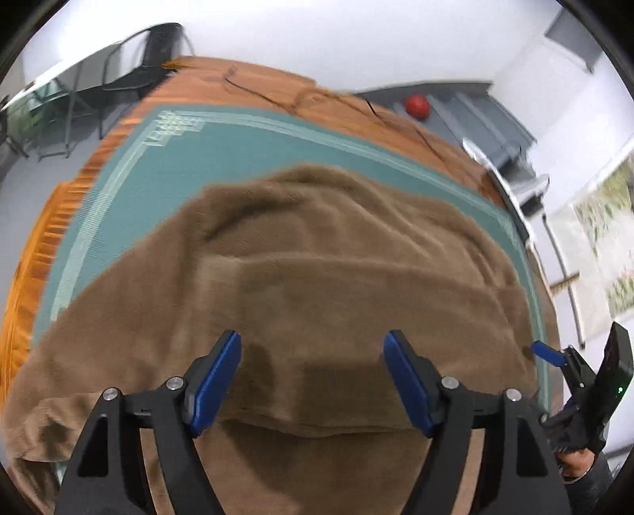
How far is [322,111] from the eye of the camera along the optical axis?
14.59 inches

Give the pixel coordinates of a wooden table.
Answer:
(36, 254)

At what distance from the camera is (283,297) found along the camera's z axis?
16.2 centimetres

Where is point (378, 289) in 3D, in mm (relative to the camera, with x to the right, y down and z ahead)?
(53, 16, 190)

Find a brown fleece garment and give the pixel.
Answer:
[317, 254]

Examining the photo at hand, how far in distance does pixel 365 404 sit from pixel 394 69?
1.97 m

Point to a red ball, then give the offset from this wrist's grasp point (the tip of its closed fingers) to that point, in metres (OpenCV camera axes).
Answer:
(417, 106), offset (0.769, -1.234, 1.234)

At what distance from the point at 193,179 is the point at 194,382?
0.22m

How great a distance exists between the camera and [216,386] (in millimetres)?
80

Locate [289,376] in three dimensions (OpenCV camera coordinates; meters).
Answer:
(-0.014, 0.066, 0.142)

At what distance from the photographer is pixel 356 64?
1233mm

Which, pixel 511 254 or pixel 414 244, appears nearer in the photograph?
pixel 414 244

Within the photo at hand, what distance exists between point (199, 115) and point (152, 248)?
0.24 m

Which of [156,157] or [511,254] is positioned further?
[511,254]

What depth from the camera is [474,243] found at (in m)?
0.28

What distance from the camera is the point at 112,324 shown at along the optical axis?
0.13 metres

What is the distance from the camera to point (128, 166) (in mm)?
205

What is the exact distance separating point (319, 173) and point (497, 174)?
596 millimetres

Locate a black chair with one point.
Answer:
(151,52)

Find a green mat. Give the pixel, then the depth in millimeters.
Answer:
[246, 151], 261 millimeters

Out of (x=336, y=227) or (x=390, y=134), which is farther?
(x=390, y=134)

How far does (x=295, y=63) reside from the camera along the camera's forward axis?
3.993ft
